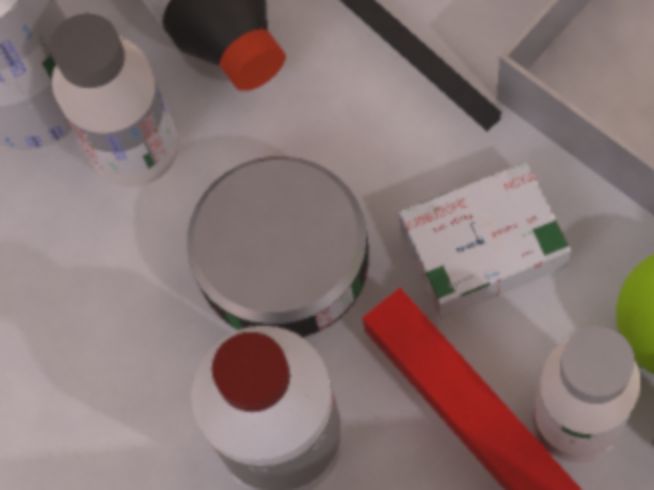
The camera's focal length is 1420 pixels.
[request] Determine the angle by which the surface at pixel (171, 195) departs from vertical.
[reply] 90 deg
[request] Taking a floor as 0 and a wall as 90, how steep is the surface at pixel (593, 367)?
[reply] 0 deg
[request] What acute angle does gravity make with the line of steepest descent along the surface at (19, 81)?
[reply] 0 deg
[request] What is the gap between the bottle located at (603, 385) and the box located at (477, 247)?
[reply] 5 centimetres
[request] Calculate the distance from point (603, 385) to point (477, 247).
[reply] 13 centimetres
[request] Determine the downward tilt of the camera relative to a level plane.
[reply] 68 deg
